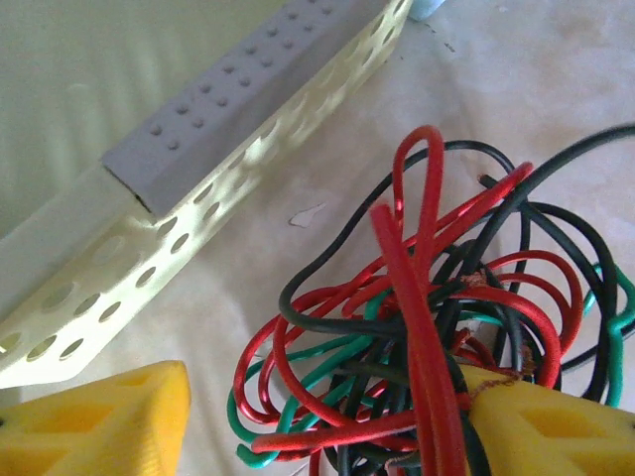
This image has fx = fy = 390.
In camera coordinates, pixel (523,50) has a depth of 18.9 cm.
In camera coordinates, pixel (207,211) has a depth of 12.7 cm.
In camera coordinates, pixel (143,72) has a depth of 17.1 cm.
